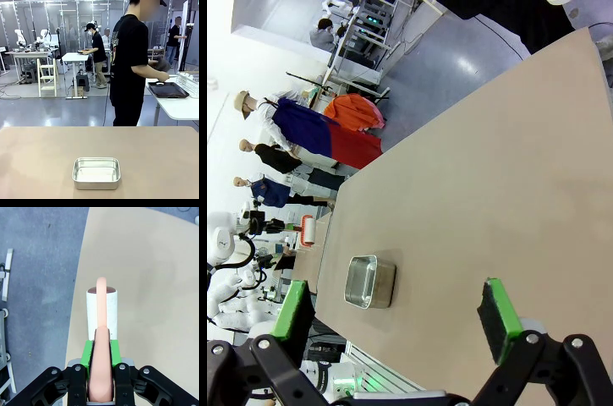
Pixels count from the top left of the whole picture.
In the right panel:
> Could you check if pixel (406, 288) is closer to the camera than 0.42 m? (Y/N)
N
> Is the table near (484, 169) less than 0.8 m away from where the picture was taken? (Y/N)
Y
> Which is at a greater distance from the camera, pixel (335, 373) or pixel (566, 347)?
pixel (335, 373)
